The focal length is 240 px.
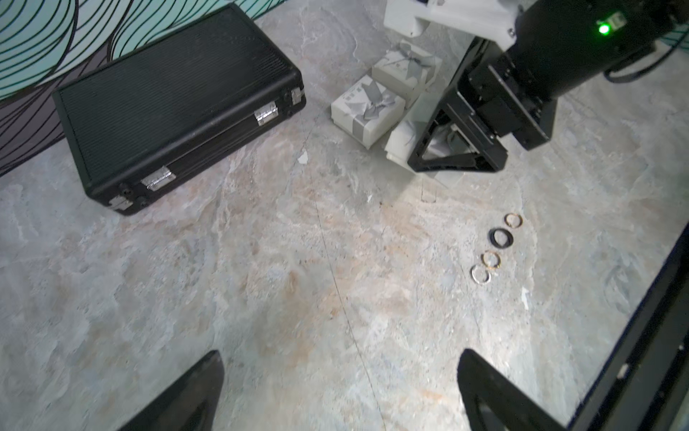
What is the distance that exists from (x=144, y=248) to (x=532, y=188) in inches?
20.20

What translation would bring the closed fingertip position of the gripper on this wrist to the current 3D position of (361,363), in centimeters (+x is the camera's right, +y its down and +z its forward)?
(2.3, 9.0, 15.7)

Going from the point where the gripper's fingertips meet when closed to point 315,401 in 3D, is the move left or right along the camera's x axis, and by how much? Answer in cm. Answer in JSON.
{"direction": "left", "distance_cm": 2.4}

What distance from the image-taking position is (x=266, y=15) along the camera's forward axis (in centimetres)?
47.9

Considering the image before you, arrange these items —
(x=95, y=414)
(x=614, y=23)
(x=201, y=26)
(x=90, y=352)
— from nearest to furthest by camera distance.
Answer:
(x=614, y=23) → (x=95, y=414) → (x=90, y=352) → (x=201, y=26)

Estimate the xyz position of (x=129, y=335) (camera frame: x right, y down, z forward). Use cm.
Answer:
(-24.4, 12.6, 28.0)

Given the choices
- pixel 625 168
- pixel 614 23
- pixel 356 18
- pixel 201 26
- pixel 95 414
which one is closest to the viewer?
pixel 614 23

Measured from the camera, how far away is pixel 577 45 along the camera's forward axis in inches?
5.14

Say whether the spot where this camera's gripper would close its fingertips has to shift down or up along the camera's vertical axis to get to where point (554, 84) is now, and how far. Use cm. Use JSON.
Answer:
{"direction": "up", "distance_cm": 12.7}

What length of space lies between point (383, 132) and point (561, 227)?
0.247 metres

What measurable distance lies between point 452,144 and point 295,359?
250mm

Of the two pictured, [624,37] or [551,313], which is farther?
[551,313]

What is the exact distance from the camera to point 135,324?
0.284m

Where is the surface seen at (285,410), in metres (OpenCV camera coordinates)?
(-0.055, 0.179, 0.242)

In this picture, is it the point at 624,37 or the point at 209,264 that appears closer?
the point at 624,37

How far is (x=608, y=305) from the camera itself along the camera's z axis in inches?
10.23

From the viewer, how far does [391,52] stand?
14.34 inches

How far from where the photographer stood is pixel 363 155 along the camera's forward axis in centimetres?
34.8

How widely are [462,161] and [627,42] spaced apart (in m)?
0.094

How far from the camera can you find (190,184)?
0.347m

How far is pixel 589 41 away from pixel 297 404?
1.100 ft

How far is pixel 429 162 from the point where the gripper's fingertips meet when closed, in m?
0.177

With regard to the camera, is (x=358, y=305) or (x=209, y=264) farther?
(x=209, y=264)

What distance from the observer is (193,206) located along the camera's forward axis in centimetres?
33.4

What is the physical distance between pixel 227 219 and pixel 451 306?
294mm

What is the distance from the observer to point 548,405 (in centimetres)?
23.2

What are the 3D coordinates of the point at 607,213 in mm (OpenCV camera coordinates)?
(329, -7, 296)
